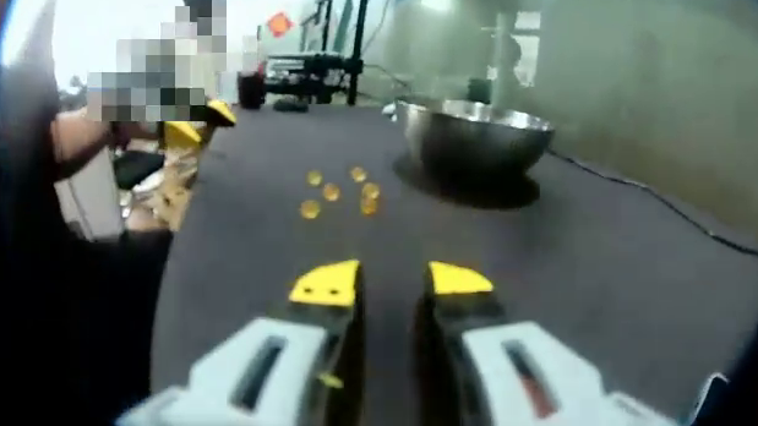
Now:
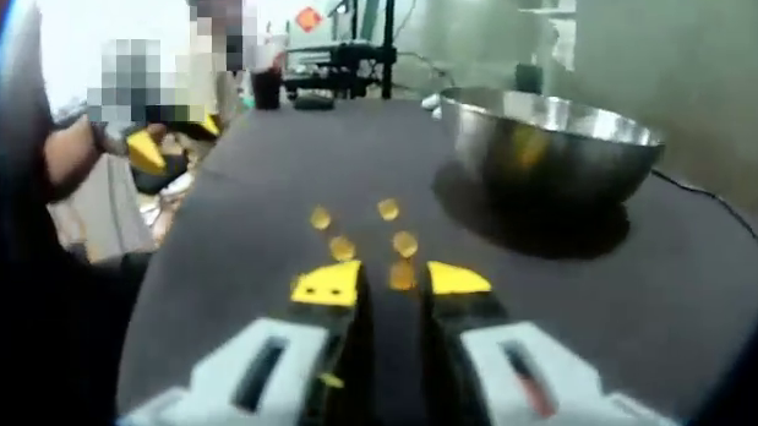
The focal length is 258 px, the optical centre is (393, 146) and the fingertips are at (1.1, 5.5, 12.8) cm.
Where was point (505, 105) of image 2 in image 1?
[447, 110]
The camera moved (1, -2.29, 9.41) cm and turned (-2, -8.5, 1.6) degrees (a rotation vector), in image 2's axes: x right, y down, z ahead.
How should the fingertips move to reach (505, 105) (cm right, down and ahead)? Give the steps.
Match in image 1: (447, 110)
Lens distortion: too large to triangulate
Depth ≈ 26.8 cm
Right of the camera ≈ 12.5 cm
Down from the camera ≈ -4.5 cm
Offset = (right, down, depth) - fingertips = (12.5, -4.5, 26.8) - (1.1, 5.5, 12.8) = (11.4, -10.0, 14.0) cm
Between the fingers? no
